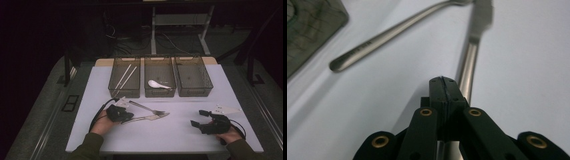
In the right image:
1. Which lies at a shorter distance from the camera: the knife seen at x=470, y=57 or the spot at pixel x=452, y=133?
spot at pixel x=452, y=133
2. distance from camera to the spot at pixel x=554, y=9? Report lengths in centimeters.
15.4
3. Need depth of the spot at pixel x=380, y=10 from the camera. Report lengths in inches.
5.6
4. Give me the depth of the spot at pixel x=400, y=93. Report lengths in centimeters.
11.1
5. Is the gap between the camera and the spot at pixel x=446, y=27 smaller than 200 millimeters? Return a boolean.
true
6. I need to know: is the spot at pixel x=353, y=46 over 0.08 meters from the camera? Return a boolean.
true
